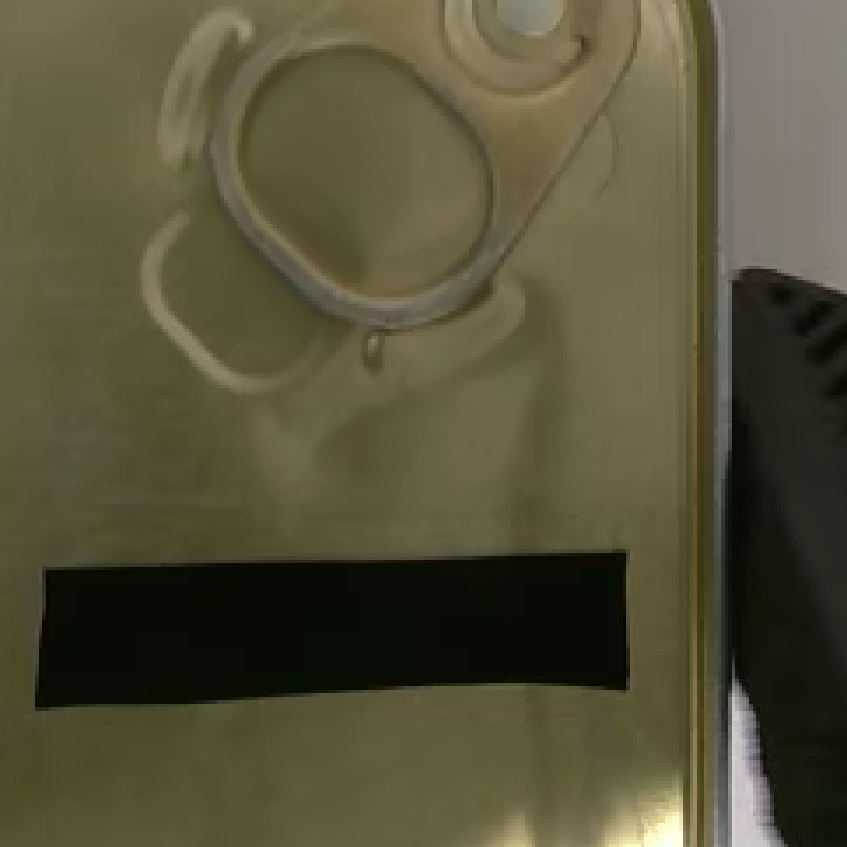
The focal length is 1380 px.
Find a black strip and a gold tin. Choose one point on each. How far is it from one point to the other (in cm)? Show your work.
Black strip: pixel (299, 628), depth ≈ 9.2 cm
Gold tin: pixel (330, 281), depth ≈ 9.3 cm
Gap in the image plane ≈ 2.3 cm
Depth gap = 9.3 − 9.2 = 0.1 cm
Straight-line distance = √(gap in the image plane² + depth gap²) = √(2.3² + 0.1²) = 2.3 cm
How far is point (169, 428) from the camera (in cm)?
9.2
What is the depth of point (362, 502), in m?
0.093
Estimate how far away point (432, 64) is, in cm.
9.3
